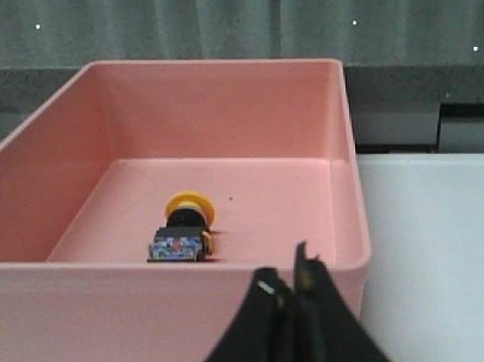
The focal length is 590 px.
[request] How far should I advance the hand so its fingertips are level with the pink bin at column 36, row 300? No need to be exact. Don't use digits.
[reply] Fifteen centimetres.
[request] what sideways move puts the gripper in line with the pink bin at column 36, row 300? No need to be exact. Don't use digits.
[reply] Left: twelve centimetres.
